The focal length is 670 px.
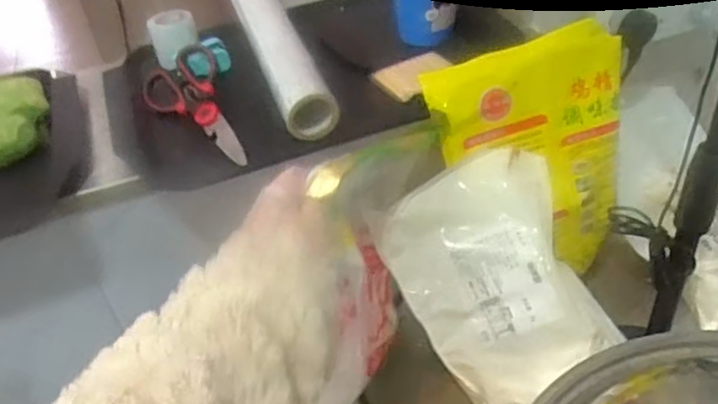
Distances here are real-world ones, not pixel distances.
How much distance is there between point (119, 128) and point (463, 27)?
385 millimetres

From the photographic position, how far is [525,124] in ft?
2.11

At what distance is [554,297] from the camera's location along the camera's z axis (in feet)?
1.98

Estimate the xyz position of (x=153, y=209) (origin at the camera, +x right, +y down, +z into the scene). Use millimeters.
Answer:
(-204, 7, 666)

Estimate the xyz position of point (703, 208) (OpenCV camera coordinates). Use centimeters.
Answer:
(27.6, 0.5, 53.7)

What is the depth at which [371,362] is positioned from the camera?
62.1 centimetres

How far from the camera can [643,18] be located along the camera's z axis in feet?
2.21

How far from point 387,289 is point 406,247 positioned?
4.9 cm

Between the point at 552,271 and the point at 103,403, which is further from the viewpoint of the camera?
the point at 552,271

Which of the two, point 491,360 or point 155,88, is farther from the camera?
point 155,88

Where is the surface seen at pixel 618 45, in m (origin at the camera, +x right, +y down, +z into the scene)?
(0.253, -0.153, 0.651)

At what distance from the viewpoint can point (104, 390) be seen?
0.32 meters

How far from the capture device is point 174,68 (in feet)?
2.47

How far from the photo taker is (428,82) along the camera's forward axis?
0.63 metres

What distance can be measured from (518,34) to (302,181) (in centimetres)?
38.6

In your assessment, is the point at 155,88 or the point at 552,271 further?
the point at 155,88

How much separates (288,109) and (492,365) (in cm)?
30.0

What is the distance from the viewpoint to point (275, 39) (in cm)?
68.9

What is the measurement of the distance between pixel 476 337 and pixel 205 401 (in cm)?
34.4

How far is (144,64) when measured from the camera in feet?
2.50

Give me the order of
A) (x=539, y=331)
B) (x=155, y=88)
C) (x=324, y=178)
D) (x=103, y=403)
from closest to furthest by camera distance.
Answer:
1. (x=103, y=403)
2. (x=324, y=178)
3. (x=539, y=331)
4. (x=155, y=88)

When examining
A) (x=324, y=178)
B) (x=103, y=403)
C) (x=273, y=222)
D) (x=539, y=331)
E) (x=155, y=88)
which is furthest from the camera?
(x=155, y=88)

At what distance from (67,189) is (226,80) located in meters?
0.22
